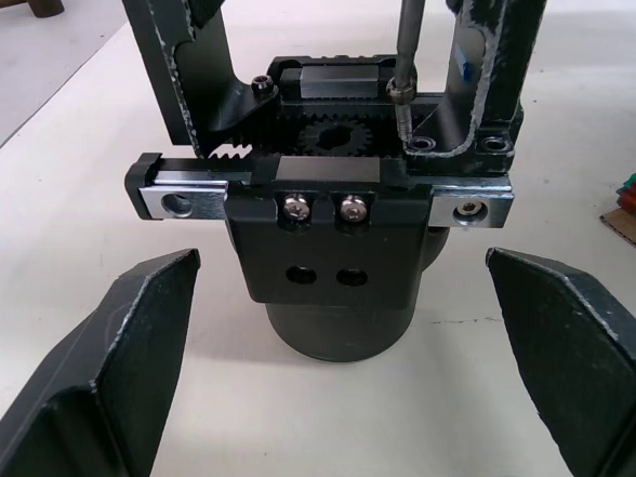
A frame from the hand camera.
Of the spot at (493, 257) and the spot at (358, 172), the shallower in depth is the spot at (358, 172).
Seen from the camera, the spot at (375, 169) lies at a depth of 7.9 cm.
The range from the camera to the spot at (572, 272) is 7.9 cm.
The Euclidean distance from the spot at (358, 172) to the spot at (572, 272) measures 4.4 cm.
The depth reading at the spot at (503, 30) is 6.3 cm.
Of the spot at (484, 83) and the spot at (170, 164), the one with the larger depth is the spot at (170, 164).
